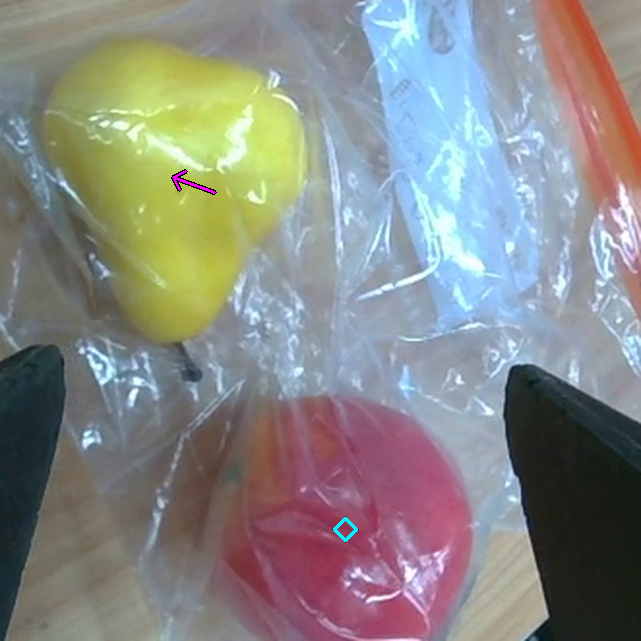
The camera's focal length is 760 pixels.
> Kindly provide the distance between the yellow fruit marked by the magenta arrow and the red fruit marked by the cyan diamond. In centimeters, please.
10.3
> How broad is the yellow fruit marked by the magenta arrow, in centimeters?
6.7
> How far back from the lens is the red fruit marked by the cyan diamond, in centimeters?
19.7
